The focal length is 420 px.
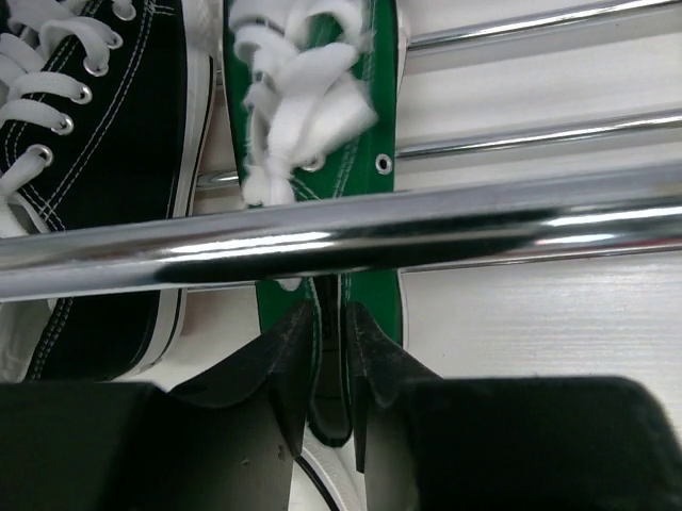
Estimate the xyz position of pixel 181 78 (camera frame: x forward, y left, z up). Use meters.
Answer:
(0.207, 0.081, 0.092)

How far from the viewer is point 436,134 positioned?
237mm

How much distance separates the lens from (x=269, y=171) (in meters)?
0.154

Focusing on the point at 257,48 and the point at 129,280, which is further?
the point at 257,48

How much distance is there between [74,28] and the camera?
20.0cm

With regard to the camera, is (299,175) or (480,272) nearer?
(299,175)

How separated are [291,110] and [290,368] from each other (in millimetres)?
105

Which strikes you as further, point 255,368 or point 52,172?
point 52,172

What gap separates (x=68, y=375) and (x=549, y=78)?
285 millimetres

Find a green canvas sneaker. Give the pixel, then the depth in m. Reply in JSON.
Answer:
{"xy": [321, 106], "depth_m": 0.158}

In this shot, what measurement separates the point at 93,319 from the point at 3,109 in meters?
0.106

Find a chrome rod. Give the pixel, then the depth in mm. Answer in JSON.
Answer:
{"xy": [480, 218], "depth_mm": 100}

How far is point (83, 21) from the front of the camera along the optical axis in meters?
0.202

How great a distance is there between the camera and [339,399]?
144 millimetres

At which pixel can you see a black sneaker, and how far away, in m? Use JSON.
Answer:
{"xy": [108, 160], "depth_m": 0.194}

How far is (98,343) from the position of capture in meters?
0.191

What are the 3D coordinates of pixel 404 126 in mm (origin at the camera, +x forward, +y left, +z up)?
(241, -35, 78)

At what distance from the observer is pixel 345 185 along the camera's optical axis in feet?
0.540

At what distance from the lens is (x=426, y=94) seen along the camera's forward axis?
0.239m

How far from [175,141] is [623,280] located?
241mm
